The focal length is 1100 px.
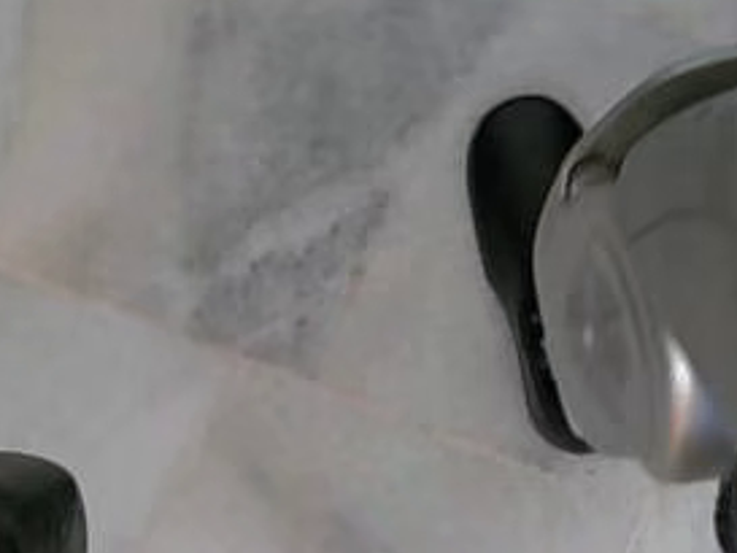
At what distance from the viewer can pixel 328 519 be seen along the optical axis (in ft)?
2.02

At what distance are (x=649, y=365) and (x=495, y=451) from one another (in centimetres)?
37.9

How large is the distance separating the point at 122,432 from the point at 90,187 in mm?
139

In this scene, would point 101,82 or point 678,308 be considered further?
point 101,82

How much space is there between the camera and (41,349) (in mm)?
621

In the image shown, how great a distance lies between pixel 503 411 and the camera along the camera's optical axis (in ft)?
1.99

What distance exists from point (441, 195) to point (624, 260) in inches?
13.66

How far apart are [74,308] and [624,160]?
1.307ft

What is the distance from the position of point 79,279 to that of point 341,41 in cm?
19.4

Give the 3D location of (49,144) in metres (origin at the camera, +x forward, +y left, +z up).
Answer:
(0.616, 0.176, 0.072)

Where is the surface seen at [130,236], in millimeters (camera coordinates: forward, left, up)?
(615, 132, 22)

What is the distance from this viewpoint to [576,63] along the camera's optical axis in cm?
59.6

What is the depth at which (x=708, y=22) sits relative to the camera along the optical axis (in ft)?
1.94

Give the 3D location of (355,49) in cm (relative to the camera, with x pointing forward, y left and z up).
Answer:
(60.3, 0.7, 11.8)

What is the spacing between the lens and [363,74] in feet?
1.98

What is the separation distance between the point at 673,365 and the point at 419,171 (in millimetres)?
392

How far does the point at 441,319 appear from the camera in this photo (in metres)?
0.61

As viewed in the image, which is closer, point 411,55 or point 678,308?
point 678,308

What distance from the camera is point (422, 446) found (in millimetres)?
610

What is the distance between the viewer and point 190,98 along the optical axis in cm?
61.0
